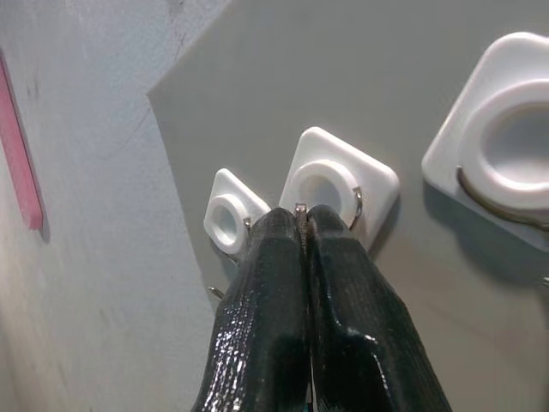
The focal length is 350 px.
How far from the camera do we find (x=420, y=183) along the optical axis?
0.099m

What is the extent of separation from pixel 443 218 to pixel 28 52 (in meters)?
0.466

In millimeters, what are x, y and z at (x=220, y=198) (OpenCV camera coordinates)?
(-24, -2, 158)

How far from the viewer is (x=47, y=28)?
0.325 meters

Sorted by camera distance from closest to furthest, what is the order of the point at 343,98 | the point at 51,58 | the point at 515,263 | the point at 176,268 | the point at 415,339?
1. the point at 415,339
2. the point at 515,263
3. the point at 343,98
4. the point at 176,268
5. the point at 51,58

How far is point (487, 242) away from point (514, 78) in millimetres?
40

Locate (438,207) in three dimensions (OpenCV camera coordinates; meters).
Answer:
(0.046, 0.001, 0.097)

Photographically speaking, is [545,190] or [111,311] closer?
[545,190]

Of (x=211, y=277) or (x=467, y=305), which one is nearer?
(x=467, y=305)

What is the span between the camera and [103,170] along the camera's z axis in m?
0.289

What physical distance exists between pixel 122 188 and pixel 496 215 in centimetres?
25.3

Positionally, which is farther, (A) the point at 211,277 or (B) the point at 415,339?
(A) the point at 211,277

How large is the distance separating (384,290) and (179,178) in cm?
15.8

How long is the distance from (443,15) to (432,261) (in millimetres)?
66

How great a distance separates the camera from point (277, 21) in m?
0.127

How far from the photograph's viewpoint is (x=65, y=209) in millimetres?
390

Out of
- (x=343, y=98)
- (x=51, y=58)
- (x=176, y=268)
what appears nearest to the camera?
(x=343, y=98)

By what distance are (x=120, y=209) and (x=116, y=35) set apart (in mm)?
129

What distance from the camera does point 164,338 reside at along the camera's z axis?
25.8 centimetres

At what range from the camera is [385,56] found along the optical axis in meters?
0.100

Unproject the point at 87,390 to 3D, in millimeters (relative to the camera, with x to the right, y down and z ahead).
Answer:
(-259, 260, 479)

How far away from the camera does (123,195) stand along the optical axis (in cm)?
27.1

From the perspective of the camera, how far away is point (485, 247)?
0.089 meters
